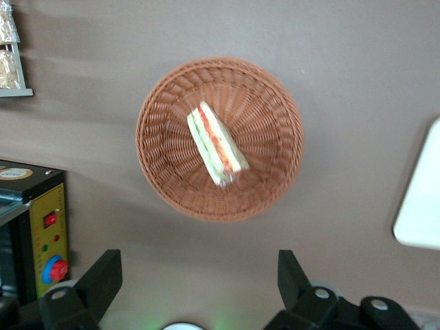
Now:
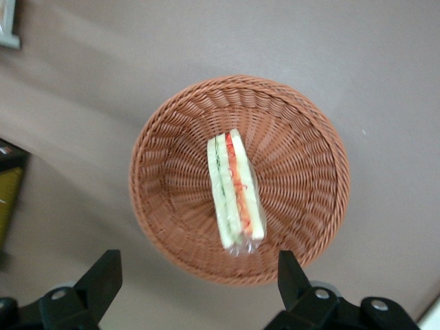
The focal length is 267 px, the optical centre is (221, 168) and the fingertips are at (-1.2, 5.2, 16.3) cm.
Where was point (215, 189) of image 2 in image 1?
[200, 148]
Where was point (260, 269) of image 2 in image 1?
[257, 201]
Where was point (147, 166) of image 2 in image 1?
[150, 150]
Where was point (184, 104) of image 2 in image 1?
[160, 95]
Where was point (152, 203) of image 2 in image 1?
[163, 176]
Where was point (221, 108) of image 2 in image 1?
[189, 90]
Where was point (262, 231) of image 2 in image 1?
[239, 165]
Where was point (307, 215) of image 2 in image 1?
[281, 149]
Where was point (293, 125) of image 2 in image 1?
[246, 84]
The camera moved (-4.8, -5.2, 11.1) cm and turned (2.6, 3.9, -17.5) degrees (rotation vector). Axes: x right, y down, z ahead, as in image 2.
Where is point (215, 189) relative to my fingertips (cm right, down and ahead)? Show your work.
Match in image 1: (200, 148)
Lens distortion: small
Corrected for the turn = (200, 148) rotated by (-2.6, -3.9, 17.5) degrees = (187, 152)
Parallax in y = 152 − 189 = -37 px
Pixels from centre = 152 − 168 = -16 px
Depth = (focal length × move down − pixels from centre × move ahead) / parallax = (267 × (-5.2) − (-16) × 11.1) / (-37) = (-1388.4 − (-177.6)) / (-37) = -1210.8 / (-37) = 32.7 cm
Right of the camera = (x − centre x) × depth / focal length = (215 − 221) × 32.7 / 267 = -0.7 cm
Down from the camera = (y − centre y) × depth / focal length = (189 − 168) × 32.7 / 267 = 2.6 cm
Offset = (right, down, depth) − fingertips = (-0.7, 2.6, 32.7) − (-1.2, 5.2, 16.3) = (0.5, -2.6, 16.4) cm
Between the fingers? no
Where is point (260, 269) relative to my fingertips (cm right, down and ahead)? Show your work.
Match in image 1: (257, 201)
Lens distortion: small
Corrected for the turn = (257, 201) rotated by (-2.6, -3.9, 17.5) degrees = (226, 220)
Parallax in y = 220 − 269 = -49 px
Pixels from centre = 220 − 168 = 52 px
Depth = (focal length × move down − pixels from centre × move ahead) / parallax = (267 × (-5.2) − 52 × 11.1) / (-49) = (-1388.4 − 577.2) / (-49) = -1965.6 / (-49) = 40.1 cm
Right of the camera = (x − centre x) × depth / focal length = (260 − 221) × 40.1 / 267 = 5.9 cm
Down from the camera = (y − centre y) × depth / focal length = (269 − 168) × 40.1 / 267 = 15.2 cm
Offset = (right, down, depth) − fingertips = (5.9, 15.2, 40.1) − (-1.2, 5.2, 16.3) = (7.1, 10.0, 23.8) cm
Between the fingers? no
